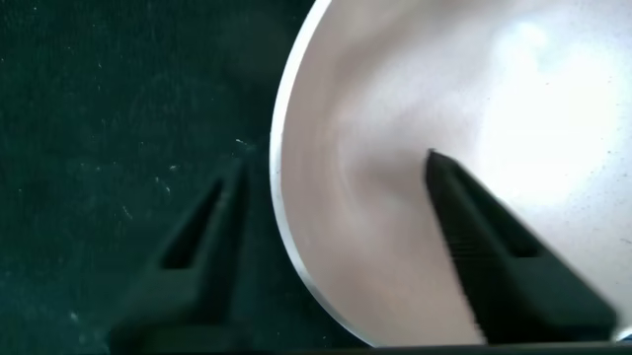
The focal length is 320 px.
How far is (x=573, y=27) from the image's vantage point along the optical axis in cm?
12.8

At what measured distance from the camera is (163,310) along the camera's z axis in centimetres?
7.1

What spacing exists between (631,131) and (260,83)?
161 mm

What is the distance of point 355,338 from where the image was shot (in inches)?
6.86

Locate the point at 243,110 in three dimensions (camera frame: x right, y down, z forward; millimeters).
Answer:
(-30, -29, 143)

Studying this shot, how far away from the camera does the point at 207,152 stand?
0.484 feet

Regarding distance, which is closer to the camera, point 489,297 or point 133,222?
point 489,297

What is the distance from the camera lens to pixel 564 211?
0.465 feet

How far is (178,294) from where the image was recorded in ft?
0.243

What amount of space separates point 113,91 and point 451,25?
0.145 meters

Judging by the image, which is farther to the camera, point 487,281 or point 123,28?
point 123,28

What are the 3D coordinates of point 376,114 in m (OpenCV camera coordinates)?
(0.029, -0.026, 0.137)

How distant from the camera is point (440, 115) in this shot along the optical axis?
139 mm

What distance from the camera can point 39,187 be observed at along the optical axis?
14.6cm

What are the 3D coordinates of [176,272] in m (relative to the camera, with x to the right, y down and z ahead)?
(-0.033, 0.024, 0.079)

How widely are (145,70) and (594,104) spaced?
0.193 m

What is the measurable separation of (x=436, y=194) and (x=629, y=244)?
0.334ft

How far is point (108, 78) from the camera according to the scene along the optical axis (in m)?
0.136

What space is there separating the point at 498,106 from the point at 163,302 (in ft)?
0.482

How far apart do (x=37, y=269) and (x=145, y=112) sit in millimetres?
96

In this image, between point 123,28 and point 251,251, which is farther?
point 251,251
